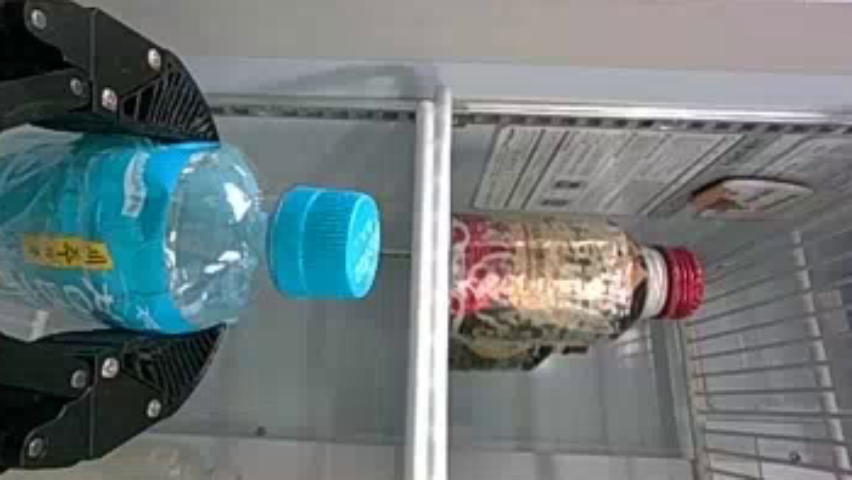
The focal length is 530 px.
Q1. Judging by the image, how wide do you think the cap located at [324, 232] is? Report lengths in inches.
A1. approx. 1.3 in

